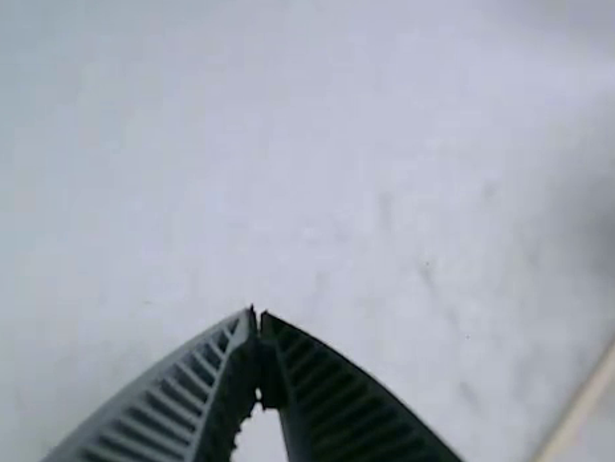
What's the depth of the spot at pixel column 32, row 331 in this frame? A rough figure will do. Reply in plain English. In this image, the depth of the spot at pixel column 32, row 331 is roughly 28 centimetres.
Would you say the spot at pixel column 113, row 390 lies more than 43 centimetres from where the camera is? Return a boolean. false
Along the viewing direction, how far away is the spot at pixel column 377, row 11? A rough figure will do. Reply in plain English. The photo places the spot at pixel column 377, row 11 at a depth of 36 centimetres.
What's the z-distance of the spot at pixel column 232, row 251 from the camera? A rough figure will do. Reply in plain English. The range from the camera to the spot at pixel column 232, row 251 is 28 centimetres.
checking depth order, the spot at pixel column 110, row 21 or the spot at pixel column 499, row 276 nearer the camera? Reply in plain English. Looking at the spot at pixel column 110, row 21 and the spot at pixel column 499, row 276, what sits nearer the lens is the spot at pixel column 499, row 276.
